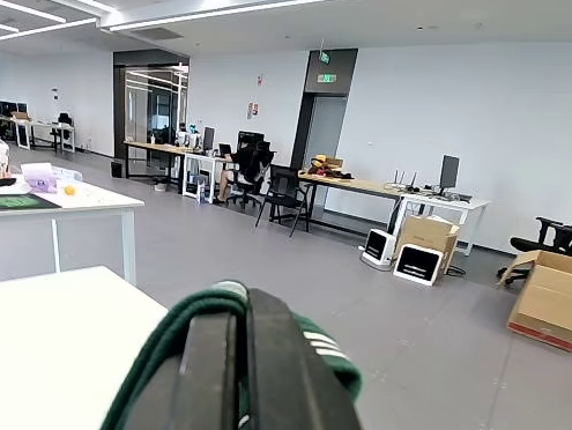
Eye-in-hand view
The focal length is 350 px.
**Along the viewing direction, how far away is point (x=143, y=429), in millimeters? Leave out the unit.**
56

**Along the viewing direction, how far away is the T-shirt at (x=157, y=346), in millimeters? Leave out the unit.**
75

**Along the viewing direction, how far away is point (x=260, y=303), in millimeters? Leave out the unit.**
81

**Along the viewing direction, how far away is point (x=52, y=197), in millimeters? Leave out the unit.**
1262

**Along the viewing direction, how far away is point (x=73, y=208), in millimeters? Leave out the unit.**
1180

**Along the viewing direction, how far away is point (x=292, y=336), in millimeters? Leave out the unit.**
70

